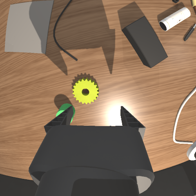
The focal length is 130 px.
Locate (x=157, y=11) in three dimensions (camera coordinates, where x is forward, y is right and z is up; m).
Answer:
(0.175, 0.109, 0.160)

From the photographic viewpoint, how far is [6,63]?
8.63 inches

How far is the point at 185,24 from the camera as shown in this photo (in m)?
0.178

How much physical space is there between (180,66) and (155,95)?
0.082m

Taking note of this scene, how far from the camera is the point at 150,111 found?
10.05 inches

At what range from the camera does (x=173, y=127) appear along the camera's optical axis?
0.895ft

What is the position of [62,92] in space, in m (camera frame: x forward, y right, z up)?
(0.243, -0.072, 0.012)

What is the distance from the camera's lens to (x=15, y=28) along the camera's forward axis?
188 mm

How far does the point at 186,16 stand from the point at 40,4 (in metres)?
0.271

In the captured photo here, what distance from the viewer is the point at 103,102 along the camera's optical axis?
25.0cm

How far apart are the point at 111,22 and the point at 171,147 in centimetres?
34.8

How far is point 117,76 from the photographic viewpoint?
228 mm

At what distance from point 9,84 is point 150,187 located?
548mm

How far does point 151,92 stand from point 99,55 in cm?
12.6

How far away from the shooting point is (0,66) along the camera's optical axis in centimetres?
22.2

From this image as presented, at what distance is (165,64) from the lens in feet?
0.704

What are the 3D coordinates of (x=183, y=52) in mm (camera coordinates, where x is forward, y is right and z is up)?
(202, 173, 93)
